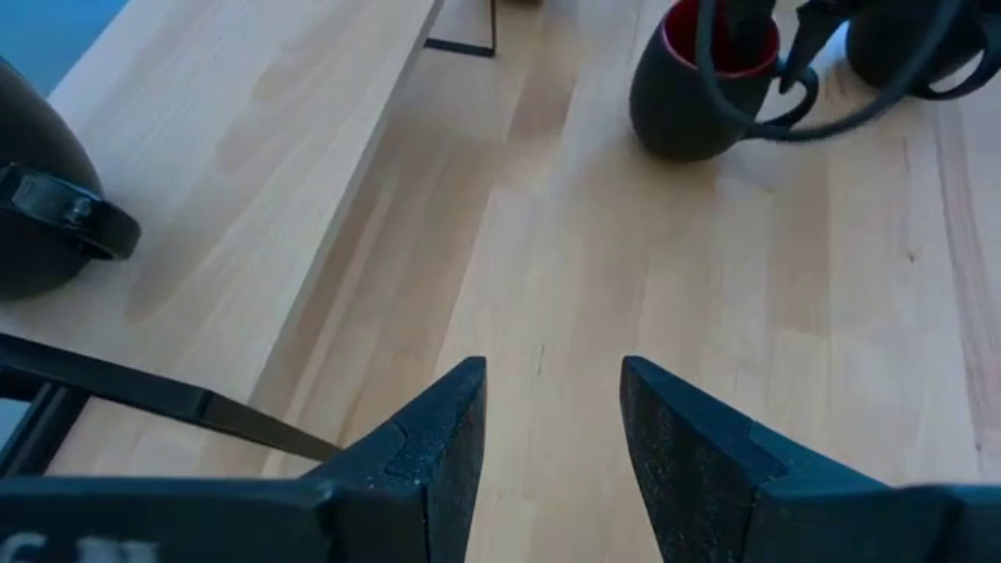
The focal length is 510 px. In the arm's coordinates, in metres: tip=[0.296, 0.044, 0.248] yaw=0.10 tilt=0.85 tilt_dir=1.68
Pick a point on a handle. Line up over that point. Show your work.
Handle: at (43, 197)
Going straight down, the gripper lands at: (524, 501)
Offset right in the picture ≈ -0.188 m
Offset up in the picture ≈ 0.086 m
Picture right, in the arm's axes = (cos(yaw), sin(yaw)) = (cos(0.10), sin(0.10)) = (0.995, 0.100)
Picture up, in the arm's axes = (-sin(yaw), cos(yaw)) = (-0.100, 0.995)
Move = offset right · picture right + offset up · picture up = -0.188 · (0.995, 0.100) + 0.086 · (-0.100, 0.995) = (-0.196, 0.067) m
Target = tip + move = (0.296, 0.044) + (-0.196, 0.067) = (0.100, 0.111) m
Distance to move = √((-0.196)² + 0.067²) = 0.207 m
Lined up before moving (within 0.02 m)? 0.207 ≥ 0.02, so no
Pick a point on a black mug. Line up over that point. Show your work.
Black mug: at (682, 132)
Going straight down, the gripper lands at: (524, 501)
Offset right in the picture ≈ 0.126 m
Offset up in the picture ≈ 0.261 m
Picture right, in the arm's axes = (cos(yaw), sin(yaw)) = (cos(0.10), sin(0.10)) = (0.995, 0.100)
Picture up, in the arm's axes = (-sin(yaw), cos(yaw)) = (-0.100, 0.995)
Move = offset right · picture right + offset up · picture up = 0.126 · (0.995, 0.100) + 0.261 · (-0.100, 0.995) = (0.099, 0.272) m
Target = tip + move = (0.296, 0.044) + (0.099, 0.272) = (0.395, 0.316) m
Distance to move = √(0.099² + 0.272²) = 0.289 m
Lined up before moving (within 0.02 m)? 0.289 ≥ 0.02, so no
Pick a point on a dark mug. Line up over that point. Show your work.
Dark mug: at (68, 229)
Going straight down, the gripper lands at: (524, 501)
Offset right in the picture ≈ -0.183 m
Offset up in the picture ≈ 0.079 m
Picture right, in the arm's axes = (cos(yaw), sin(yaw)) = (cos(0.10), sin(0.10)) = (0.995, 0.100)
Picture up, in the arm's axes = (-sin(yaw), cos(yaw)) = (-0.100, 0.995)
Move = offset right · picture right + offset up · picture up = -0.183 · (0.995, 0.100) + 0.079 · (-0.100, 0.995) = (-0.190, 0.060) m
Target = tip + move = (0.296, 0.044) + (-0.190, 0.060) = (0.106, 0.104) m
Distance to move = √((-0.190)² + 0.060²) = 0.199 m
Lined up before moving (within 0.02 m)? 0.199 ≥ 0.02, so no
